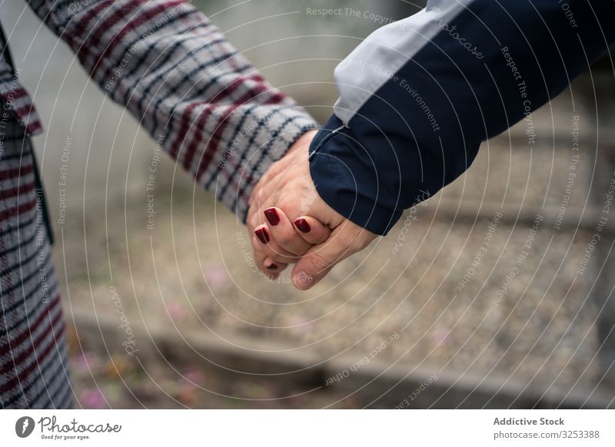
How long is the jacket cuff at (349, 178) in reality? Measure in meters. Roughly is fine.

0.11 m

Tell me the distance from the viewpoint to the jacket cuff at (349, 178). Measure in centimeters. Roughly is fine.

77 cm

